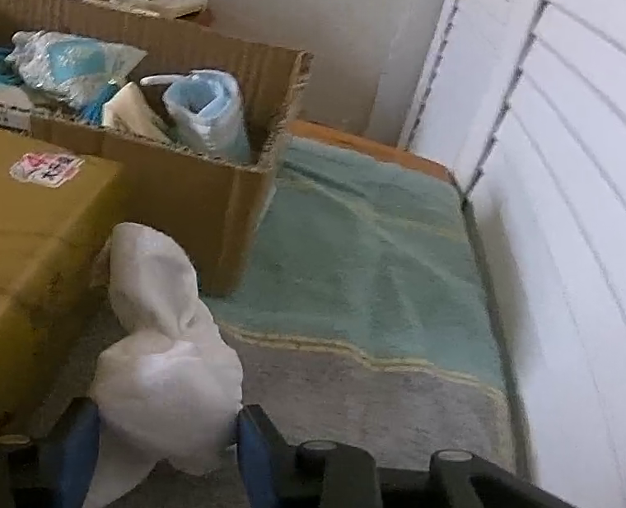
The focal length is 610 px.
**Question:** What is the depth value of pixel (474,408)? (Unit: centimeters)
**Answer:** Looking through the camera, pixel (474,408) is about 23.1 centimeters away.

**Question:** Pixel (435,137) to pixel (505,164), how far? (Unit: centimeters)
**Answer:** Measured in 3D, the distance from pixel (435,137) to pixel (505,164) is 39.2 centimeters.

**Question:** farther from camera: pixel (505,164) than pixel (562,137)? (Y/N)
**Answer:** Y.

**Question:** Pixel (130,392) is how far from the camera? (Unit: centimeters)
**Answer:** The distance from the camera to pixel (130,392) is 12.9 centimeters.

